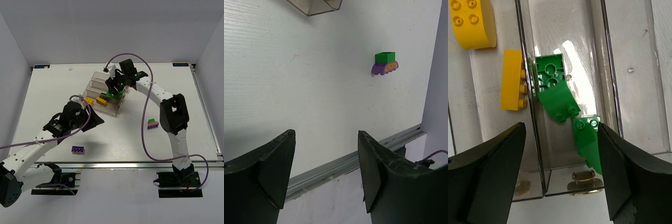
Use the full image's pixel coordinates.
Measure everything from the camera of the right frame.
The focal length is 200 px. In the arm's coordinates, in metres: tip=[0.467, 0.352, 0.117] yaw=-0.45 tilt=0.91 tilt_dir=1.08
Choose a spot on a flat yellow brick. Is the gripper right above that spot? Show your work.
Flat yellow brick: pixel (513, 80)
Going straight down, the gripper lands at: (561, 122)
Error right in the image ≈ -0.051 m
Error up in the image ≈ 0.044 m
Image right, in the arm's axes = (cos(yaw), sin(yaw)) = (cos(-0.45), sin(-0.45)) = (0.900, -0.435)
Image up, in the arm's axes = (-sin(yaw), cos(yaw)) = (0.435, 0.900)
Move = error right · image right + error up · image up = -0.051 · (0.900, -0.435) + 0.044 · (0.435, 0.900) = (-0.027, 0.062) m
Target = tip + move = (0.467, 0.352) + (-0.027, 0.062) = (0.440, 0.414) m
Distance to move = √((-0.027)² + 0.062²) = 0.068 m
Lined up (within 0.02 m)? 0.068 ≥ 0.02, so no
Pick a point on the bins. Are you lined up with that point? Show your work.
Bins: pixel (637, 82)
Going straight down, the gripper lands at: (561, 122)
Error right in the image ≈ 0.095 m
Error up in the image ≈ 0.048 m
Image right, in the arm's axes = (cos(yaw), sin(yaw)) = (cos(-0.45), sin(-0.45)) = (0.900, -0.435)
Image up, in the arm's axes = (-sin(yaw), cos(yaw)) = (0.435, 0.900)
Move = error right · image right + error up · image up = 0.095 · (0.900, -0.435) + 0.048 · (0.435, 0.900) = (0.106, 0.002) m
Target = tip + move = (0.467, 0.352) + (0.106, 0.002) = (0.573, 0.354) m
Distance to move = √(0.106² + 0.002²) = 0.106 m
Lined up (within 0.02 m)? 0.106 ≥ 0.02, so no
